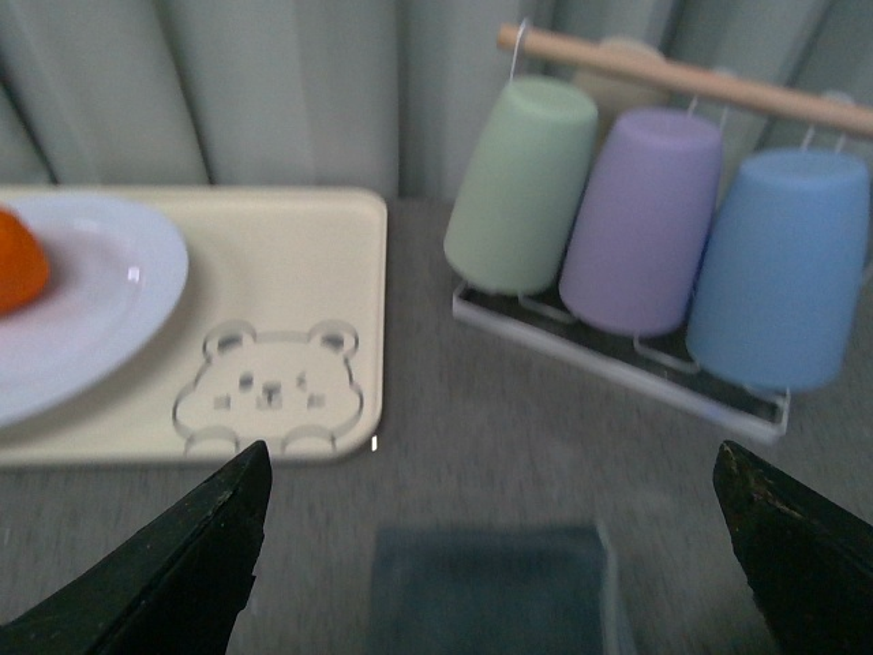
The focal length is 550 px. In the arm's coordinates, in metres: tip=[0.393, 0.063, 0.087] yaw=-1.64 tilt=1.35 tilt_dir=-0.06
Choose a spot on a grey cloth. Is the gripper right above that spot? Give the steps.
Grey cloth: at (491, 594)
Where the gripper would land: below the picture
Offset right in the picture ≈ 0.017 m
Offset up in the picture ≈ 0.045 m
Picture right, in the arm's axes = (cos(yaw), sin(yaw)) = (cos(-1.64), sin(-1.64)) = (-0.069, -0.998)
Picture up, in the arm's axes = (-sin(yaw), cos(yaw)) = (0.998, -0.069)
Move = offset right × picture right + offset up × picture up = 0.017 × (-0.069, -0.998) + 0.045 × (0.998, -0.069) = (0.044, -0.020) m
Target = tip + move = (0.393, 0.063) + (0.044, -0.020) = (0.437, 0.043) m
Length of the move = √(0.044² + (-0.020)²) = 0.048 m
Lined up (within 0.02 m)? 0.048 ≥ 0.02, so no
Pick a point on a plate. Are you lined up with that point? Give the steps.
Plate: at (96, 302)
Where the gripper would land: below the picture
Offset right in the picture ≈ -0.261 m
Offset up in the picture ≈ 0.246 m
Picture right, in the arm's axes = (cos(yaw), sin(yaw)) = (cos(-1.64), sin(-1.64)) = (-0.069, -0.998)
Picture up, in the arm's axes = (-sin(yaw), cos(yaw)) = (0.998, -0.069)
Move = offset right × picture right + offset up × picture up = -0.261 × (-0.069, -0.998) + 0.246 × (0.998, -0.069) = (0.264, 0.244) m
Target = tip + move = (0.393, 0.063) + (0.264, 0.244) = (0.657, 0.307) m
Length of the move = √(0.264² + 0.244²) = 0.359 m
Lined up (within 0.02 m)? 0.359 ≥ 0.02, so no
